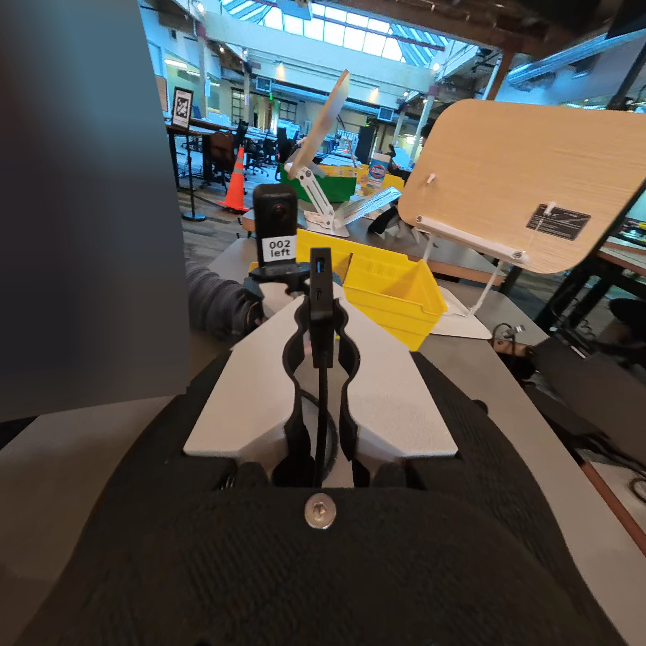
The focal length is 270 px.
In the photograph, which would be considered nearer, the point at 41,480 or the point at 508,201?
the point at 41,480

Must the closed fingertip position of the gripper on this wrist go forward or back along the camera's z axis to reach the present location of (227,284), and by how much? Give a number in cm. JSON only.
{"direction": "forward", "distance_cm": 22.1}

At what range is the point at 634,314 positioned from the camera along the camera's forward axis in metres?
1.744

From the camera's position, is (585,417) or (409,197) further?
(409,197)

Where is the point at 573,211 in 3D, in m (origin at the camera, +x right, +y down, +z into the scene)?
(0.388, -0.172, 0.419)

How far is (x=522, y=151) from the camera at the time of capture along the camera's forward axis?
45.6 centimetres

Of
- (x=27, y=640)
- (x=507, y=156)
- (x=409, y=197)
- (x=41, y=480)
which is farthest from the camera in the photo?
(x=409, y=197)

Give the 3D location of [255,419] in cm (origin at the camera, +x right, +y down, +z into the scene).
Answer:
(-1.8, 2.6, 7.2)

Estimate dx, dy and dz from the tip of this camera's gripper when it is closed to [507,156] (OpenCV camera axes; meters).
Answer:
(0.321, -0.274, 0.316)

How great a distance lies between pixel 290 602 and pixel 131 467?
1.76 inches

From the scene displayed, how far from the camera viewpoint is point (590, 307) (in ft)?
6.387

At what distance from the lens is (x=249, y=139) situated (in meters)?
4.919

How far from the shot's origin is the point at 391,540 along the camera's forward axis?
0.152 feet

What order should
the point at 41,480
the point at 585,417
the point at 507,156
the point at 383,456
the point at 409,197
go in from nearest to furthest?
the point at 383,456 → the point at 41,480 → the point at 585,417 → the point at 507,156 → the point at 409,197

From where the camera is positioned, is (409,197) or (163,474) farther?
(409,197)

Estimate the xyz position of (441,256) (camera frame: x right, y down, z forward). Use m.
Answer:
(0.351, -0.195, 0.800)

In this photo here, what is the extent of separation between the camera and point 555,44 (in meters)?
4.320

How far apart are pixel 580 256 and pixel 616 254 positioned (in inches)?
71.12

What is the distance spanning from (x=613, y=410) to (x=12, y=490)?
689 mm

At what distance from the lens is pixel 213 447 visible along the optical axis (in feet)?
0.214

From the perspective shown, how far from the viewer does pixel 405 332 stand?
407 mm

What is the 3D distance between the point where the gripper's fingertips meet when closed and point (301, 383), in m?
0.218

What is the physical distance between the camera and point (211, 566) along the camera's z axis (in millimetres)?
43

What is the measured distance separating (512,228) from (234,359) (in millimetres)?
546

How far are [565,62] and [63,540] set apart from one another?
6789 millimetres

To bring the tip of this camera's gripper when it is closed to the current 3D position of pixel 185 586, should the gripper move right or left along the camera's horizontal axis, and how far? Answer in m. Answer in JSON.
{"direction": "left", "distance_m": 0.021}

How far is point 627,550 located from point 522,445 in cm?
10.9
